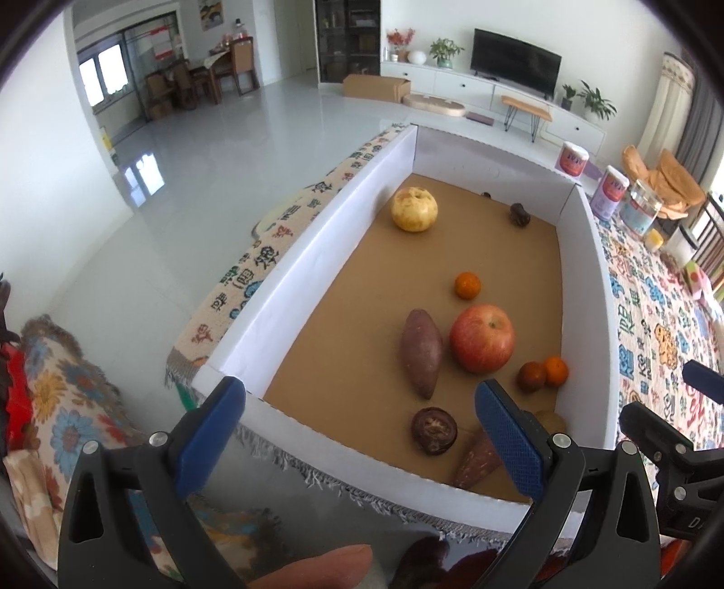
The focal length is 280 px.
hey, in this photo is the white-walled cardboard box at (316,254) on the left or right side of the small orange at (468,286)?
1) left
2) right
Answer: 1)
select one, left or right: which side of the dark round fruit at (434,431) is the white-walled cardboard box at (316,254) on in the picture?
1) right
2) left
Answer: 2)
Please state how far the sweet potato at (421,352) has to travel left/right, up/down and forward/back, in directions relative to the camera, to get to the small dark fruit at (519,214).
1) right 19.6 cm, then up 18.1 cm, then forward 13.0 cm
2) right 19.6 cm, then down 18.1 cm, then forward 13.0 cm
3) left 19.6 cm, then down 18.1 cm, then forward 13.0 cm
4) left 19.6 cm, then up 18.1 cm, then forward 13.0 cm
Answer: 1)
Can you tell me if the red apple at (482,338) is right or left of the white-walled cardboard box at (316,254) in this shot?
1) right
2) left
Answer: 1)
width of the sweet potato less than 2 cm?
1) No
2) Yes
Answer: 1)
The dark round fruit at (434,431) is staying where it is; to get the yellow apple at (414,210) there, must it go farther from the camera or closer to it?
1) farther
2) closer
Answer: 2)
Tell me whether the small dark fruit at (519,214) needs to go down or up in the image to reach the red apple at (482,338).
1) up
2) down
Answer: 2)
